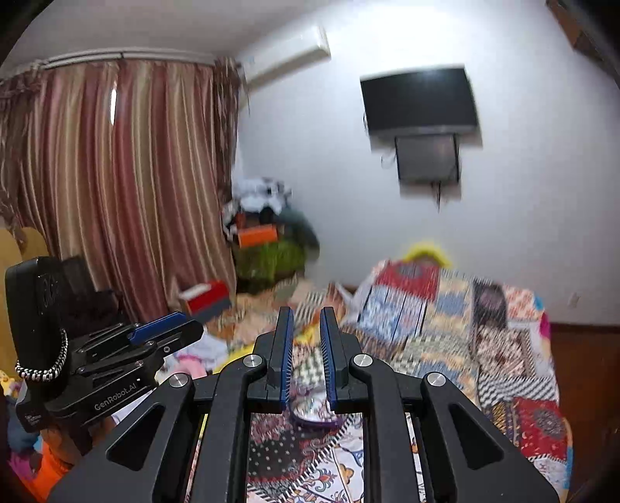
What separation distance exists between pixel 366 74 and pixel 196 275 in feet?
6.676

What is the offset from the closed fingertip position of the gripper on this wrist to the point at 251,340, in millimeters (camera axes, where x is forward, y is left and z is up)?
(766, 202, -301)

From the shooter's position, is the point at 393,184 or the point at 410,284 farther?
the point at 393,184

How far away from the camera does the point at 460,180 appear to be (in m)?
1.178

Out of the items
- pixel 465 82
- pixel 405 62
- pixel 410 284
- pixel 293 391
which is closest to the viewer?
pixel 293 391

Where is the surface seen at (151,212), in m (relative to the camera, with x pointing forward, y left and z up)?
(1.527, 1.136, 0.325)

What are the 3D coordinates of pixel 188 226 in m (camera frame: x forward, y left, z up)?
(1.771, 0.920, 0.236)

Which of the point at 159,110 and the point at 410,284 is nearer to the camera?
the point at 410,284

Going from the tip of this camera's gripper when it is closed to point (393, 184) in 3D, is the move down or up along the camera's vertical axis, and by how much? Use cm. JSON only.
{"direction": "up", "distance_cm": 50.9}

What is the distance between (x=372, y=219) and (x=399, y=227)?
20.2 cm

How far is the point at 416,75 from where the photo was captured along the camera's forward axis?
41.19 inches

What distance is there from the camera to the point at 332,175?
1.709m

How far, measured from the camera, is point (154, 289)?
1.527 metres

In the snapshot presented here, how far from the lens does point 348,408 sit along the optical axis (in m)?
0.066

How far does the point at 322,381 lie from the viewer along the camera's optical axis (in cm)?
47.4

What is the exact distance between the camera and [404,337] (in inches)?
25.84

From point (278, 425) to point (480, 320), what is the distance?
0.671m

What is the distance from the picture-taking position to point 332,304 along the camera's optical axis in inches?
46.08

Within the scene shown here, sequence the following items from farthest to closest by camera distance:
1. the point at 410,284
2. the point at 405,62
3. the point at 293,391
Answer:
the point at 405,62 → the point at 410,284 → the point at 293,391

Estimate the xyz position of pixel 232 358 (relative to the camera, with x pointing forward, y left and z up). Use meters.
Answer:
(0.623, 0.201, -0.297)

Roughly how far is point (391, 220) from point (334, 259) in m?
0.589

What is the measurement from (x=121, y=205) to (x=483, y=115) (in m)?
2.460

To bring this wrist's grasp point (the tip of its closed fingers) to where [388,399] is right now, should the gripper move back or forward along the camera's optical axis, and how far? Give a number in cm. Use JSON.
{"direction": "back", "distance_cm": 7.2}

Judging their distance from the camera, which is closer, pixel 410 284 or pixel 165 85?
pixel 410 284

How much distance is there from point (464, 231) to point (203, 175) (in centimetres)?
201.1

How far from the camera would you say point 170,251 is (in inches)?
65.57

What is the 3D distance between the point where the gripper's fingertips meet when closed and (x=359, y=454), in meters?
0.354
